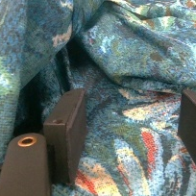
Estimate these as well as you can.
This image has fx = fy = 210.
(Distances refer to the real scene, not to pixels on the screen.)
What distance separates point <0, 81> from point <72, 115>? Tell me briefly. Estimated: 2.9 cm.
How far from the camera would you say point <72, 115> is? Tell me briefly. 7.5 cm, roughly.
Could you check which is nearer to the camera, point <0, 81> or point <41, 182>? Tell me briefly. The closer one is point <41, 182>.
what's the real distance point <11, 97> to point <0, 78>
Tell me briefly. It's about 0.8 cm.
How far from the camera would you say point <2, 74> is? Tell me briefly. I'd estimate 7.8 cm.
